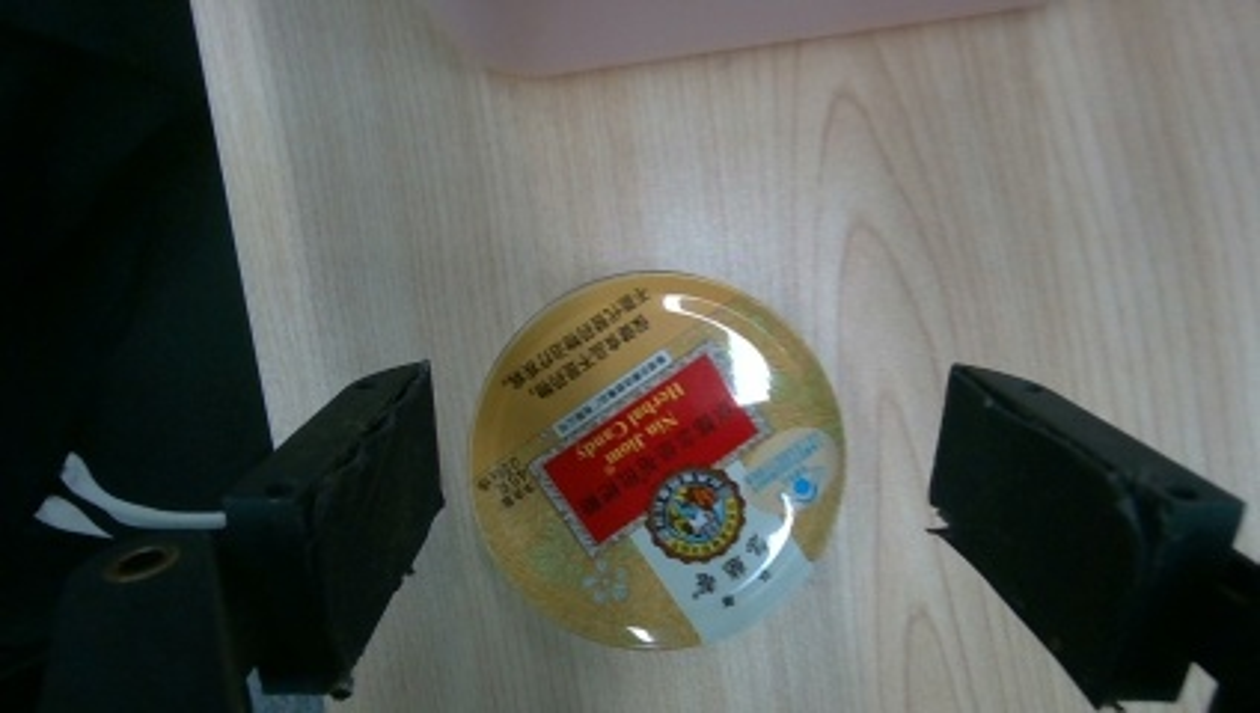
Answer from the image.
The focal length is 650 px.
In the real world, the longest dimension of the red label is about 4 centimeters.
